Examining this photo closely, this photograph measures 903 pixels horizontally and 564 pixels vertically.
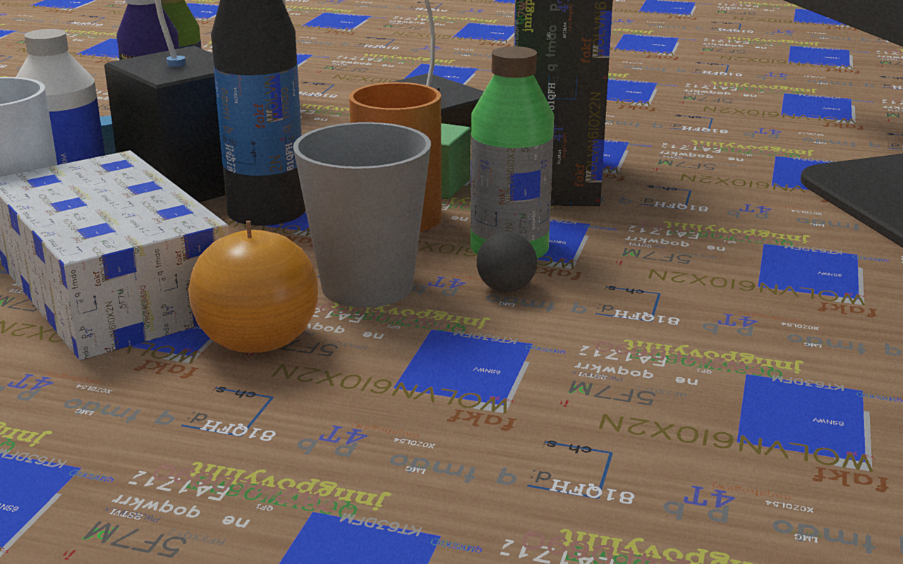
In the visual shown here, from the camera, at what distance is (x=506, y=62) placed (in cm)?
76.2

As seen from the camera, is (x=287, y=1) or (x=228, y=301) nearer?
(x=228, y=301)

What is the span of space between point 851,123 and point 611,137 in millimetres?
231

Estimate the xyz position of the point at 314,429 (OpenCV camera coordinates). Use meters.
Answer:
(-0.073, 0.079, 0.623)

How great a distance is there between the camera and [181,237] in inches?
27.42

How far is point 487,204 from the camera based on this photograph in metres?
0.797

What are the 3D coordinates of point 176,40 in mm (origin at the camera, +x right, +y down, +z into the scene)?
(-238, -209, 1009)

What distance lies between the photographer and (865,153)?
100.9 cm

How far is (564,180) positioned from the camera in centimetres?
89.3

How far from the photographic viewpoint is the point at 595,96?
862 millimetres

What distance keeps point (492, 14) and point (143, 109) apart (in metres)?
0.689

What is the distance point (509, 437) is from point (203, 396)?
6.87 inches

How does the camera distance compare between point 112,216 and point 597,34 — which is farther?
point 597,34

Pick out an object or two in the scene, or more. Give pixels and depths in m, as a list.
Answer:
- ball [506, 261]: 0.744 m
- bottle [511, 153]: 0.775 m

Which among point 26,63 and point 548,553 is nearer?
point 548,553

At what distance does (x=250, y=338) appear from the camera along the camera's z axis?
667 millimetres

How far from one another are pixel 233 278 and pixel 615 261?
284 mm

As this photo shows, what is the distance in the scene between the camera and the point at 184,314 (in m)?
0.717
